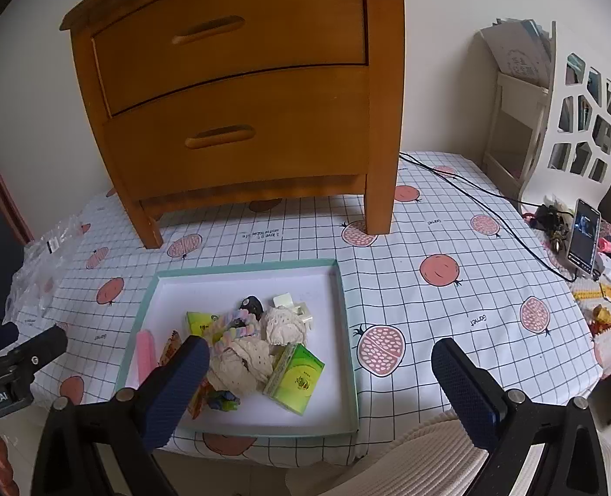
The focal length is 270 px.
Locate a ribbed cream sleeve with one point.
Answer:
[401,467]

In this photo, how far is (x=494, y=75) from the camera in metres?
0.515

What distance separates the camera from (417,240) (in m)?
0.446

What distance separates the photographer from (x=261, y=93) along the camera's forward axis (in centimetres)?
30.2

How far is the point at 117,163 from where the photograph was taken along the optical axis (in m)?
0.347

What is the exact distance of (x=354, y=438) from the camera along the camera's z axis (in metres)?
0.233

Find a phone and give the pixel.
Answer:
(584, 236)

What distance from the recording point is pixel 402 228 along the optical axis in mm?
473

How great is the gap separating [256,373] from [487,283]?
14.54 inches

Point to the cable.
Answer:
[474,199]

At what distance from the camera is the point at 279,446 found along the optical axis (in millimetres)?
233

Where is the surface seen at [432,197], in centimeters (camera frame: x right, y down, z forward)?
(27.9, -11.4, 54.4)

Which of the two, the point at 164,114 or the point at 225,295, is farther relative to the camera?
the point at 225,295

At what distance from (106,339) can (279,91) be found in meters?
0.461

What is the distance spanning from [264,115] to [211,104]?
7.4 cm

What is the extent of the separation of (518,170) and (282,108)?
29.28 inches

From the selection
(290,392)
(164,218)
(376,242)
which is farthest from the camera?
(164,218)

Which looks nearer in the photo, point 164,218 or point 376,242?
point 376,242

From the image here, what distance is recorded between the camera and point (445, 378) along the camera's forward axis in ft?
0.299

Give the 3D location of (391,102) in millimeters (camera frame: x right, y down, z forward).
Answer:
(112, -195, 310)
